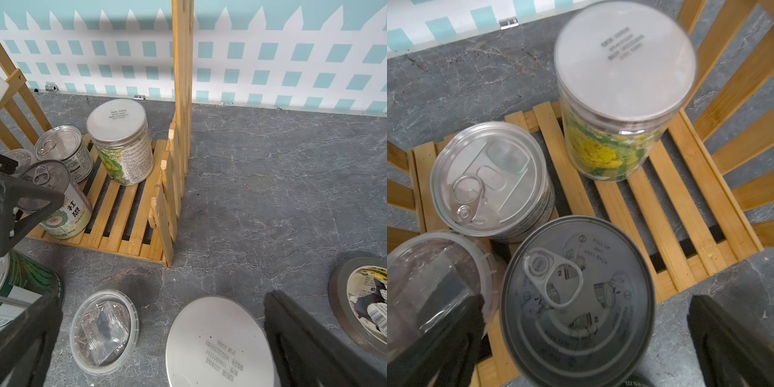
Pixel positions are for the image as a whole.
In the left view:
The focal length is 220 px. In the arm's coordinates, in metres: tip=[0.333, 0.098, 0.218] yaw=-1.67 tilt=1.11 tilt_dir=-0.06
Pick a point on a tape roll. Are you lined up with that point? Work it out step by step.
Tape roll: at (385, 307)
Going straight down, the gripper lands at: (173, 335)
Gap right in the picture: about 0.239 m
Gap up in the picture: about 0.031 m
Picture right, in the arm's axes = (cos(yaw), sin(yaw)) = (cos(-1.67), sin(-1.67)) = (-0.099, -0.995)
Picture up, in the arm's axes = (-sin(yaw), cos(yaw)) = (0.995, -0.099)
Move = gap right * picture right + gap up * picture up = 0.239 * (-0.099, -0.995) + 0.031 * (0.995, -0.099) = (0.007, -0.241) m
Goal = tip + move = (0.333, 0.098) + (0.007, -0.241) = (0.340, -0.143) m
Length of the move = sqrt(0.007^2 + (-0.241)^2) = 0.241 m
Lined up (within 0.02 m)? 0.241 >= 0.02, so no
